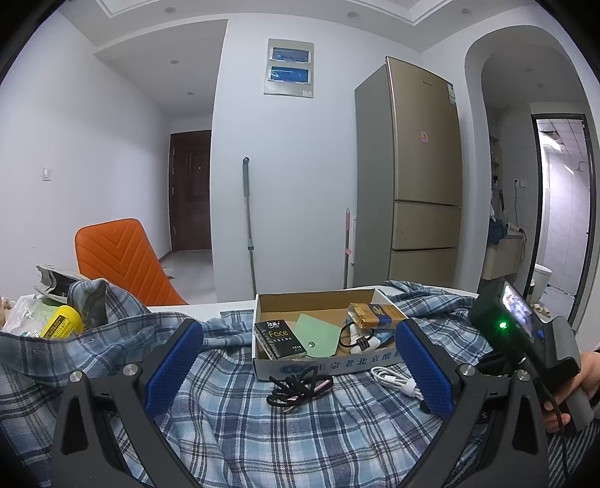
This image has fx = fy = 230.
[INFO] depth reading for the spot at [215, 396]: 22.5 centimetres
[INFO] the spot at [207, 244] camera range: 384.2 centimetres
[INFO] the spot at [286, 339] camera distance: 28.6 centimetres
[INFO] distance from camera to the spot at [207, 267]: 307.7 centimetres
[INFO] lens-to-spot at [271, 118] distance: 127.7 centimetres
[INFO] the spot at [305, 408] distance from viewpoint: 22.0 centimetres
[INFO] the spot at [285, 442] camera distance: 17.3 centimetres
